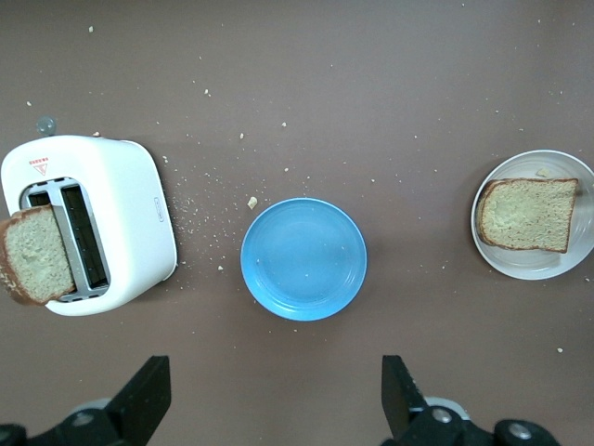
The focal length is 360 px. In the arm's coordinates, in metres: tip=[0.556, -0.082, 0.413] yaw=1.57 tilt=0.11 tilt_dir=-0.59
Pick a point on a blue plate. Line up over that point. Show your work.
Blue plate: at (303, 255)
Going straight down, the gripper lands at: (308, 220)
Error right in the image ≈ -0.009 m
Error up in the image ≈ -0.056 m
Image right, in the arm's axes = (cos(yaw), sin(yaw)) = (cos(1.57), sin(1.57)) = (0.001, 1.000)
Image up, in the arm's axes = (-sin(yaw), cos(yaw)) = (-1.000, 0.001)
Move = error right × image right + error up × image up = -0.009 × (0.001, 1.000) + (-0.056) × (-1.000, 0.001) = (0.056, -0.009) m
Target = tip + move = (0.556, -0.082) + (0.056, -0.009) = (0.612, -0.091) m
Distance to move = √(0.056² + (-0.009)²) = 0.057 m
Lined up already (within 0.02 m)? 0.057 ≥ 0.02, so no
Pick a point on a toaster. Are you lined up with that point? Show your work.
Toaster: at (99, 183)
Going straight down, the gripper lands at: (308, 220)
Error right in the image ≈ -0.242 m
Error up in the image ≈ 0.072 m
Image right, in the arm's axes = (cos(yaw), sin(yaw)) = (cos(1.57), sin(1.57)) = (0.001, 1.000)
Image up, in the arm's axes = (-sin(yaw), cos(yaw)) = (-1.000, 0.001)
Move = error right × image right + error up × image up = -0.242 × (0.001, 1.000) + 0.072 × (-1.000, 0.001) = (-0.072, -0.242) m
Target = tip + move = (0.556, -0.082) + (-0.072, -0.242) = (0.484, -0.324) m
Distance to move = √((-0.072)² + (-0.242)²) = 0.252 m
Lined up (within 0.02 m)? 0.252 ≥ 0.02, so no
